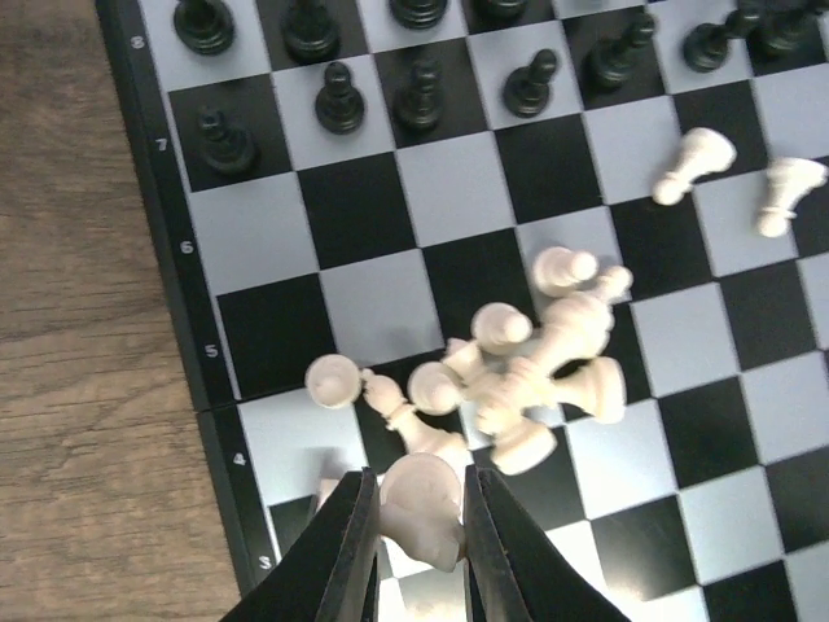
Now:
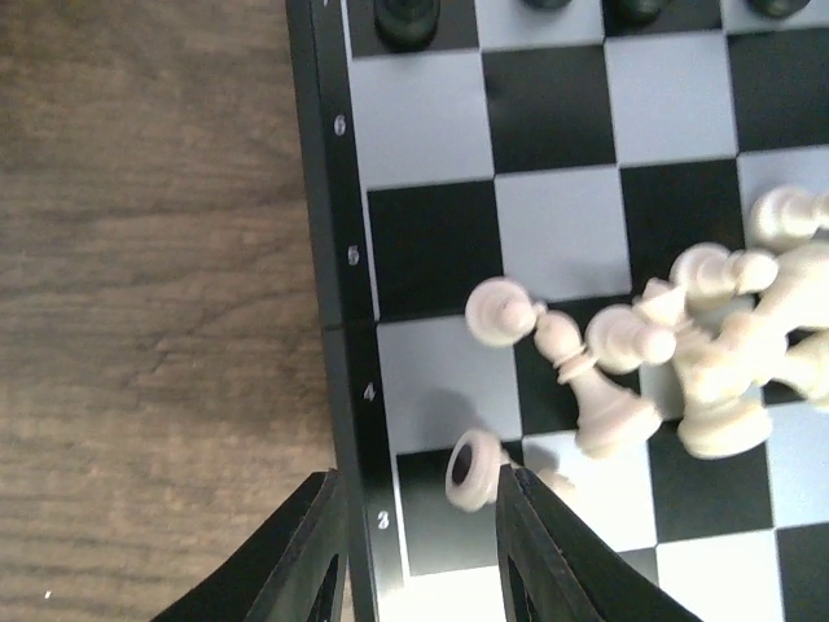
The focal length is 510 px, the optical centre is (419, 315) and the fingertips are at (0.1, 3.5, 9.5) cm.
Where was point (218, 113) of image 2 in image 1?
[92, 241]
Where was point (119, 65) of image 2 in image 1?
[2, 212]
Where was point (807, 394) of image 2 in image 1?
[585, 411]
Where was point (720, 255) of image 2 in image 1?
[502, 313]
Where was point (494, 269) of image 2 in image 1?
[328, 346]
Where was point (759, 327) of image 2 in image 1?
[531, 368]
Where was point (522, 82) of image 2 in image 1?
[333, 191]
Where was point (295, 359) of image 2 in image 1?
[184, 436]
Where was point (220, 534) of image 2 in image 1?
[138, 594]
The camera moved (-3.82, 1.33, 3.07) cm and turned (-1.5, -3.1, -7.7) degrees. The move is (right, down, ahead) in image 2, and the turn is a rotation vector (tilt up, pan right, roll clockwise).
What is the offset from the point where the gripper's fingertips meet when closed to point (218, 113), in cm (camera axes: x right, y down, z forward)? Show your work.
In image 1: (92, 241)
Lens distortion: small
Without the rotation = (92, 241) rotated by (1.5, 3.1, 7.7) degrees = (141, 190)
Disparity in x = 141 - 218 = -77 px
Pixels from centre = 141 - 419 = -278 px
Depth = (focal length * move right - pixels from centre * move ahead) / disparity = (510 * (-3.82) - (-278) * 3.07) / (-77) = (-1948.2 - (-853.46)) / (-77) = -1094.74 / (-77) = 14.2 cm
Right of the camera = (x - centre x) * depth / focal length = (218 - 419) * 14.2 / 510 = -5.6 cm
Down from the camera = (y - centre y) * depth / focal length = (113 - 315) * 14.2 / 510 = -5.6 cm
Offset = (right, down, depth) - fingertips = (-5.6, -5.6, 14.2) - (0.1, 3.5, 9.5) = (-5.7, -9.1, 4.7) cm
If I closed now, would that point be between the fingertips? no
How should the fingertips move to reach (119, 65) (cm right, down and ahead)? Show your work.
In image 1: (2, 212)
Lens distortion: small
Without the rotation = (2, 212) rotated by (1.5, 3.1, 7.7) degrees = (61, 151)
Disparity in y = 151 - 65 = 86 px
Pixels from centre = 151 - 315 = -164 px
Depth = (focal length * move down - pixels from centre * move ahead) / disparity = (510 * 1.33 - (-164) * 3.07) / 86 = (678.3 - (-503.48)) / 86 = 1181.78 / 86 = 13.7 cm
Right of the camera: about -8.2 cm
Down from the camera: about -6.8 cm
Offset = (right, down, depth) - fingertips = (-8.2, -6.8, 13.7) - (0.1, 3.5, 9.5) = (-8.3, -10.3, 4.2) cm
If I closed now, would that point be between the fingertips? no
